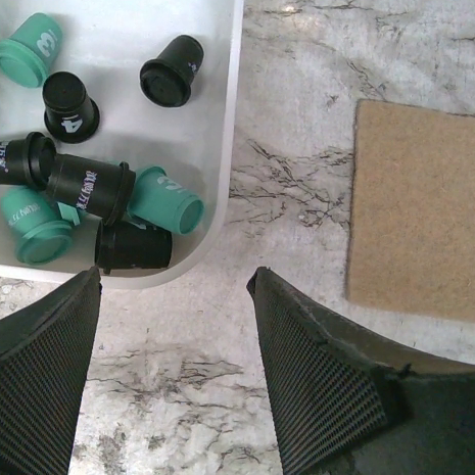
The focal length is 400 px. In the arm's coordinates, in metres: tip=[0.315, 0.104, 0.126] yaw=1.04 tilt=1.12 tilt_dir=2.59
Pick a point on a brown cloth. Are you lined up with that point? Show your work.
Brown cloth: at (420, 250)
Where the gripper would land, going straight down: (166, 303)
Offset right in the picture ≈ 0.172 m
Offset up in the picture ≈ 0.035 m
Picture right, in the arm's axes = (cos(yaw), sin(yaw)) = (cos(1.04), sin(1.04)) = (0.506, 0.862)
Picture up, in the arm's axes = (-sin(yaw), cos(yaw)) = (-0.862, 0.506)
Move = offset right × picture right + offset up × picture up = 0.172 × (0.506, 0.862) + 0.035 × (-0.862, 0.506) = (0.057, 0.166) m
Target = tip + move = (0.315, 0.104) + (0.057, 0.166) = (0.372, 0.270) m
Distance to move = √(0.057² + 0.166²) = 0.176 m
Lined up (within 0.02 m)? 0.176 ≥ 0.02, so no
